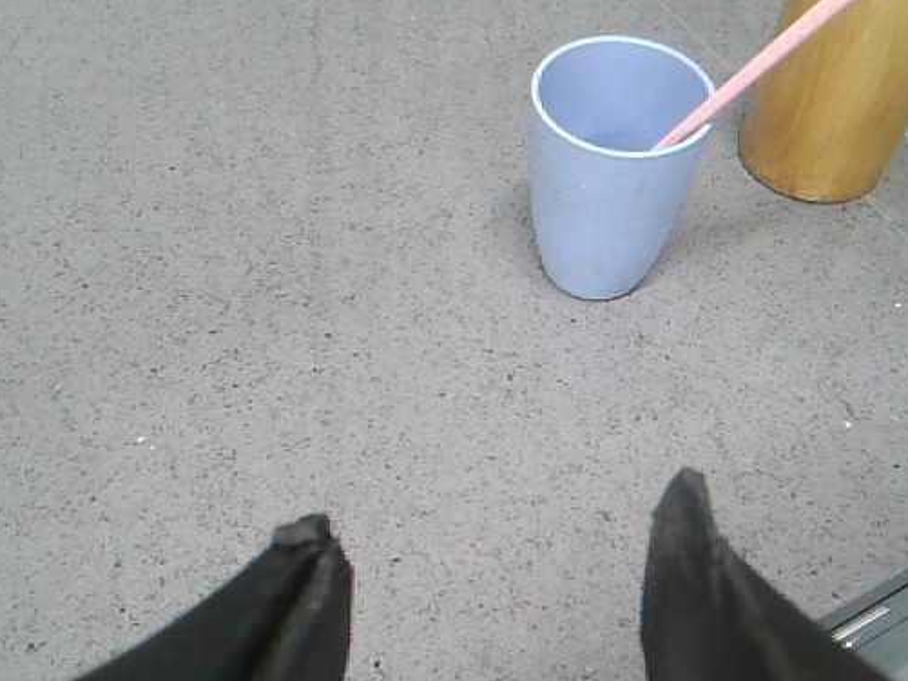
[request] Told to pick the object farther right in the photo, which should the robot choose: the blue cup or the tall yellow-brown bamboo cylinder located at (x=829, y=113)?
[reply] The tall yellow-brown bamboo cylinder.
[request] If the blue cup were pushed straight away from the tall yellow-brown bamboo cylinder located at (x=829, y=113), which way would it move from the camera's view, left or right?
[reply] Left.
